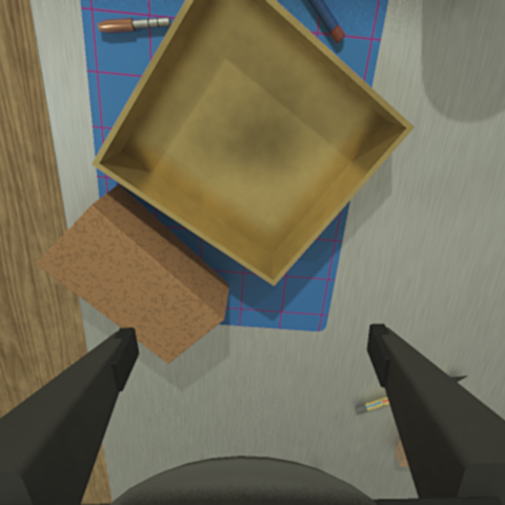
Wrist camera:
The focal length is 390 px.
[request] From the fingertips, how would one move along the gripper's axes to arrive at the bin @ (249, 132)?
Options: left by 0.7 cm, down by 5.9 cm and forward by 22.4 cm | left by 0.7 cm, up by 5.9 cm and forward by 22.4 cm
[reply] left by 0.7 cm, up by 5.9 cm and forward by 22.4 cm
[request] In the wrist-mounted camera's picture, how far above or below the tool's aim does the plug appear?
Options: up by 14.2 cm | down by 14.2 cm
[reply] up by 14.2 cm
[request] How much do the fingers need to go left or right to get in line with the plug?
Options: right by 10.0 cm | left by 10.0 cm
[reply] left by 10.0 cm
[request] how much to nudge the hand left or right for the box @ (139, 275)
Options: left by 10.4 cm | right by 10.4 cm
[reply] left by 10.4 cm
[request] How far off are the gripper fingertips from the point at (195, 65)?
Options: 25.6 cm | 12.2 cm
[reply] 25.6 cm
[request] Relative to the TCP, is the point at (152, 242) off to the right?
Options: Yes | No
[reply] No
